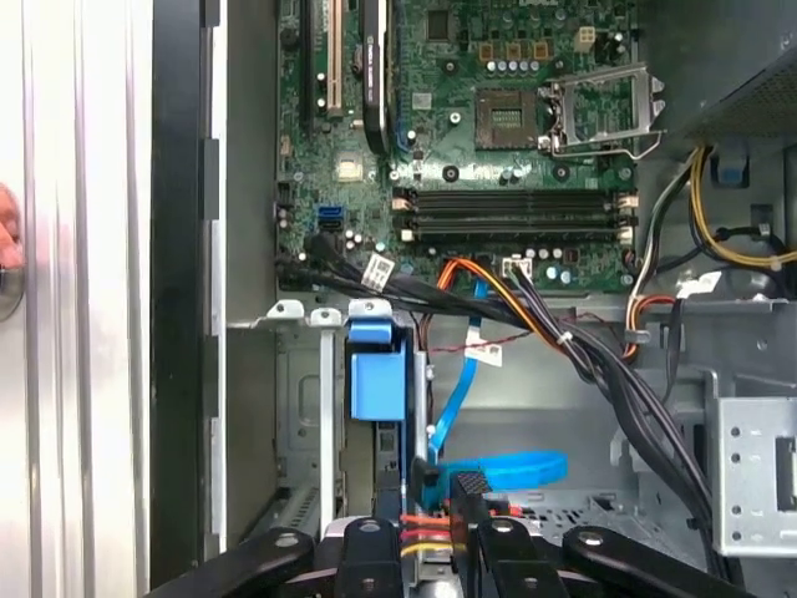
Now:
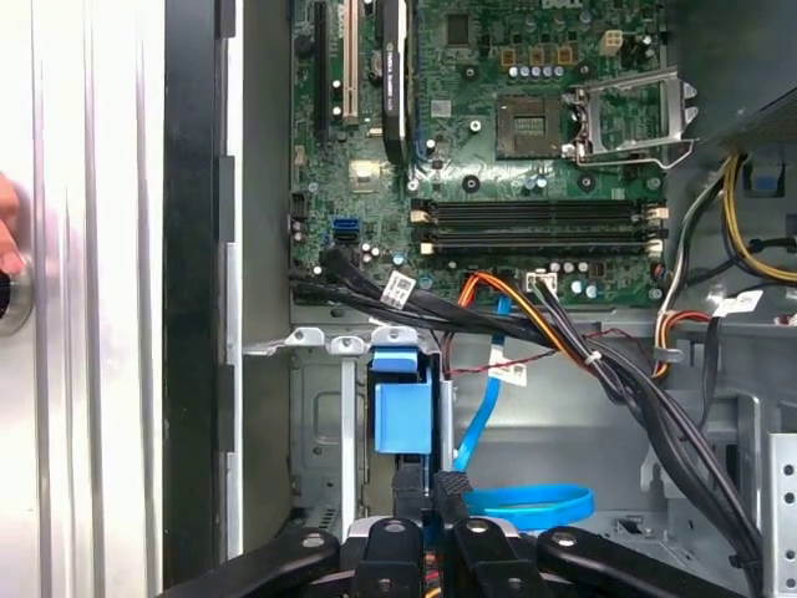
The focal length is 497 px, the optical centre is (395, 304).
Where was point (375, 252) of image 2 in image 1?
[358, 239]
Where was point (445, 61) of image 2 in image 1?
[425, 55]
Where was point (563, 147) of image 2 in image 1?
[539, 139]
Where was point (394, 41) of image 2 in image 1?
[374, 35]
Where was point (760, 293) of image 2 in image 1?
[719, 274]
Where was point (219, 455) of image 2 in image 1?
[204, 423]
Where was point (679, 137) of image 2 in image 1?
[648, 129]
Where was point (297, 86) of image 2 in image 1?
[282, 79]
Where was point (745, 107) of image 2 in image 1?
[706, 100]
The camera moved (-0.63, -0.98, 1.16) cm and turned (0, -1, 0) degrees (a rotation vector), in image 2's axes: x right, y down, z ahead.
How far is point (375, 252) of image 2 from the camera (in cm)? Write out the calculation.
In image 1: (358, 239)
Lens distortion: small
Without the rotation = (358, 239) rotated by (0, 1, 0) degrees = (367, 239)
Disparity in y = 239 - 252 = -13 px
Pixels from centre = 239 - 304 = -65 px
Depth = (focal length × move down - pixels from centre × move ahead) / disparity = (497 × (-0.98) - (-65) × 1.16) / (-13) = (-487.06 - (-75.4)) / (-13) = -411.66 / (-13) = 31.7 cm
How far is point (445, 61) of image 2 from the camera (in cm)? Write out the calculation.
In image 1: (425, 55)
Lens distortion: small
Without the rotation = (425, 55) rotated by (0, 1, 0) degrees = (434, 55)
Disparity in x = 434 - 445 = -11 px
Pixels from centre = 434 - 395 = 39 px
Depth = (focal length × move right - pixels from centre × move ahead) / disparity = (497 × (-0.63) - 39 × 1.16) / (-11) = (-313.11 - 45.24) / (-11) = -358.35 / (-11) = 32.6 cm
